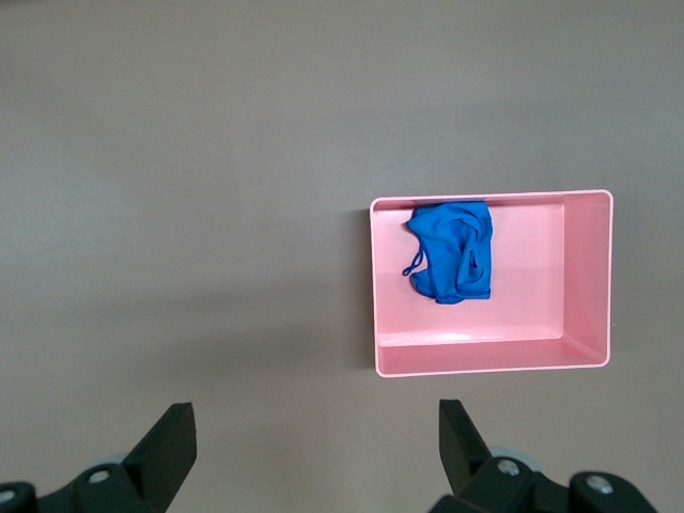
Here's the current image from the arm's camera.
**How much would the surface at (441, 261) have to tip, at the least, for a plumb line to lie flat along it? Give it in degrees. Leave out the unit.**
74

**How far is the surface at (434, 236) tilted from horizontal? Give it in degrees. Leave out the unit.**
34

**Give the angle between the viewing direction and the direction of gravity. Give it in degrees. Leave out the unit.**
6

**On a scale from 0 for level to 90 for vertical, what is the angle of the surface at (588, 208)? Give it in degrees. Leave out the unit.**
84

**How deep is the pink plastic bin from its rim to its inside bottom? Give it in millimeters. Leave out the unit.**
89

